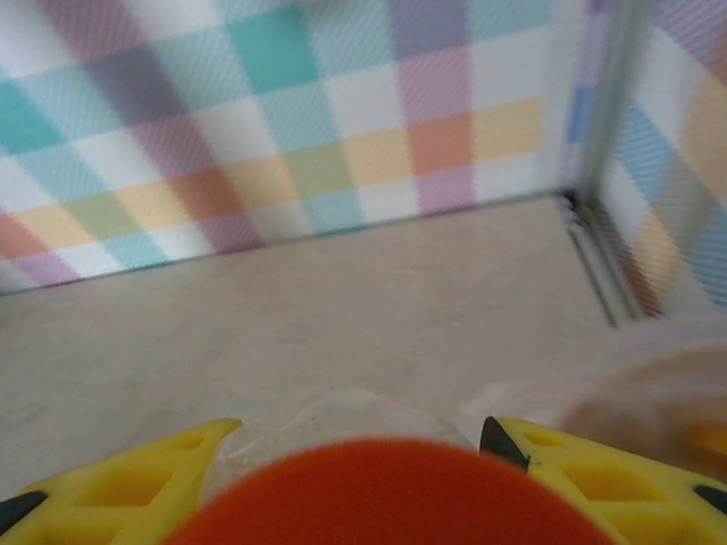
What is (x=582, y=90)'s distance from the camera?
1.837ft

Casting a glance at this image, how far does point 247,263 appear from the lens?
0.731 meters

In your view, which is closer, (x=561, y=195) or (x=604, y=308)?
(x=604, y=308)

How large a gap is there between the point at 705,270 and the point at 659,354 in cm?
32.6

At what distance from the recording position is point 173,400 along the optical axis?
607mm

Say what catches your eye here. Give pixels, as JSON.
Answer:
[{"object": "orange-red cap", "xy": [386, 501]}, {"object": "clear bottle", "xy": [341, 416]}]

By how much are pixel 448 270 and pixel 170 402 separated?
42.5cm

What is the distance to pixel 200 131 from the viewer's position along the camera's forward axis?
57.8cm

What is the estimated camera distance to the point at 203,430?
0.275 ft

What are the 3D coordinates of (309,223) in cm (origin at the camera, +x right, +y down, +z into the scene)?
(-7.8, -8.2, 71.8)

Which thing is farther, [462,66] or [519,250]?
[519,250]

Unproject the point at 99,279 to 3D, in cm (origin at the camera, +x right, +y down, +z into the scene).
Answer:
(-46.0, 1.0, 78.7)

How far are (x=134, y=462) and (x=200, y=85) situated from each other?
1.797 feet

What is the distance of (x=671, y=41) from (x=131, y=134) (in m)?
0.627

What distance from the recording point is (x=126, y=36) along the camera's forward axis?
482mm

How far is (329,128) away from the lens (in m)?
0.586

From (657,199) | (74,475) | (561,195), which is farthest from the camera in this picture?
(561,195)

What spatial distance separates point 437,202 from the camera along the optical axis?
27.41 inches
